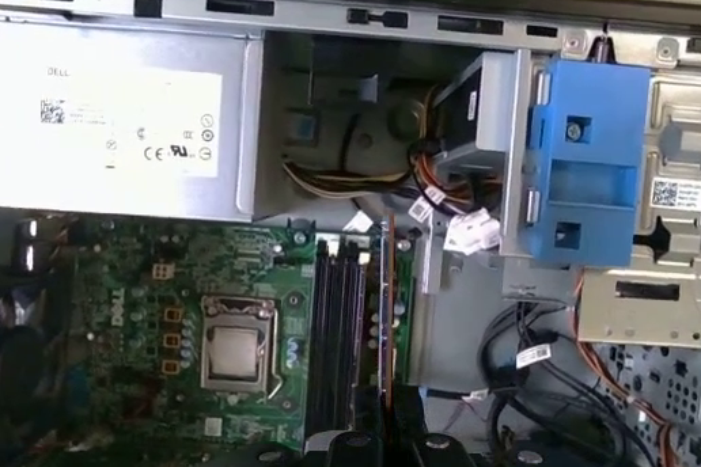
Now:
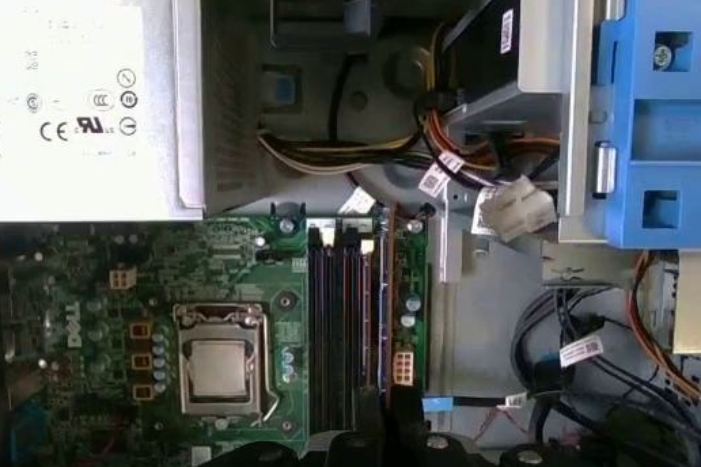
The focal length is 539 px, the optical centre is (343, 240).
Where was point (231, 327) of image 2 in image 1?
[248, 318]
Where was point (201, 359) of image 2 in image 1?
[221, 342]
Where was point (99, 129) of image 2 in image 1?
[185, 154]
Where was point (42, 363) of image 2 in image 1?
[90, 336]
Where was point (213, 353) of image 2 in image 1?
[231, 339]
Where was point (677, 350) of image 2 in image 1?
[580, 338]
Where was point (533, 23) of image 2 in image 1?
[488, 103]
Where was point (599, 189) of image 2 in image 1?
[528, 219]
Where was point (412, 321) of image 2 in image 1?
[397, 323]
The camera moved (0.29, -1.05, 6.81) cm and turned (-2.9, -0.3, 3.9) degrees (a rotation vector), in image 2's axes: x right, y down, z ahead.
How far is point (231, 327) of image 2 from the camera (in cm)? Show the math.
Match in image 1: (248, 318)
Lens distortion: small
Without the rotation = (248, 318) rotated by (2.9, 0.3, -3.9) degrees = (256, 296)
Disparity in y = 296 - 327 = -31 px
Pixels from centre = 296 - 240 = 56 px
Depth = (focal length * move down - pixels from centre * move ahead) / disparity = (539 * (-1.05) - 56 * 6.81) / (-31) = (-565.95 - 381.36) / (-31) = -947.31 / (-31) = 30.6 cm
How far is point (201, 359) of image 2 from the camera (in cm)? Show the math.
Match in image 1: (221, 342)
Lens distortion: small
Without the rotation = (221, 342) rotated by (2.9, 0.3, -3.9) degrees = (231, 322)
Disparity in y = 322 - 359 = -37 px
Pixels from centre = 322 - 240 = 82 px
Depth = (focal length * move down - pixels from centre * move ahead) / disparity = (539 * (-1.05) - 82 * 6.81) / (-37) = (-565.95 - 558.42) / (-37) = -1124.37 / (-37) = 30.4 cm
